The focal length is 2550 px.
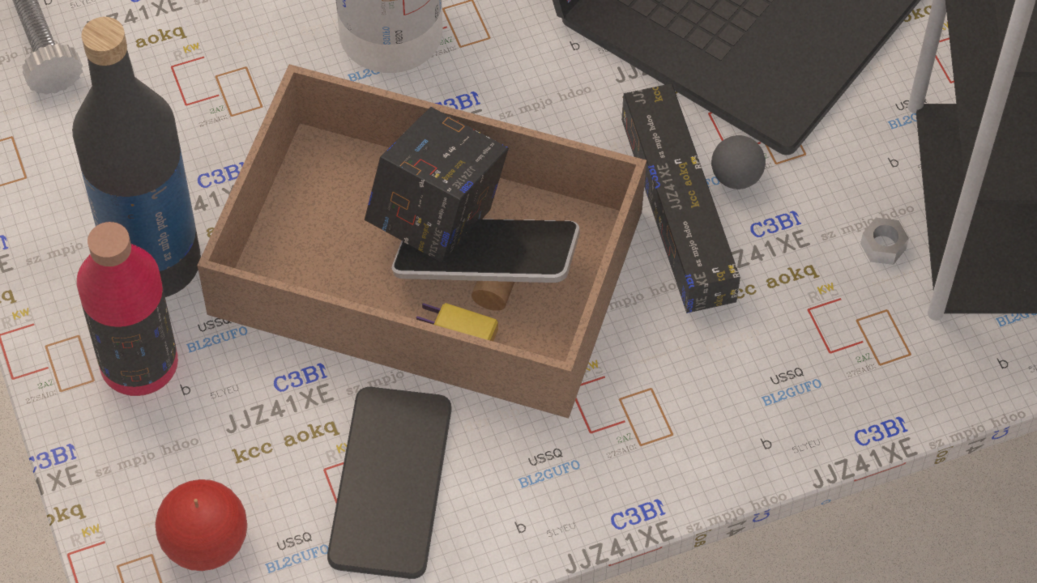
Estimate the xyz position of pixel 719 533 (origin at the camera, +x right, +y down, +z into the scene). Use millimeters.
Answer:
(152, 184, 1940)

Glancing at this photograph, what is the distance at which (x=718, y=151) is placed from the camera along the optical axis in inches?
81.08

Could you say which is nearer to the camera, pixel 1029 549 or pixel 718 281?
pixel 718 281

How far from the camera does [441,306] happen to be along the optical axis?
6.631ft

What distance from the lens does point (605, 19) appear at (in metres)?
2.156

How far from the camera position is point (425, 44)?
2.128m

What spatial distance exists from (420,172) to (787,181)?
0.320 metres

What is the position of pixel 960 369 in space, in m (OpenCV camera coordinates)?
(0.346, 0.061, 1.998)

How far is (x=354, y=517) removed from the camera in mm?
1920

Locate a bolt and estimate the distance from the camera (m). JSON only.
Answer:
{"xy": [46, 55], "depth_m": 2.091}

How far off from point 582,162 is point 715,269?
0.451 feet

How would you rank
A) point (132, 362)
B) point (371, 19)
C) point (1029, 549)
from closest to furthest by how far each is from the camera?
point (132, 362)
point (371, 19)
point (1029, 549)

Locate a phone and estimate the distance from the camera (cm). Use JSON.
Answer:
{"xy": [390, 482], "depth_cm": 193.5}

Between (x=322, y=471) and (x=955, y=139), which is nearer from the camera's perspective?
(x=322, y=471)

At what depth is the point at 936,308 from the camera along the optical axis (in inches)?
78.96

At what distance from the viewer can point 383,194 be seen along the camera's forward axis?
78.22 inches

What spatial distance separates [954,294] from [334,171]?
51.1 cm

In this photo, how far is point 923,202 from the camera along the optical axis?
2.077 m

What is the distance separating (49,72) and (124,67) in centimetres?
31.4
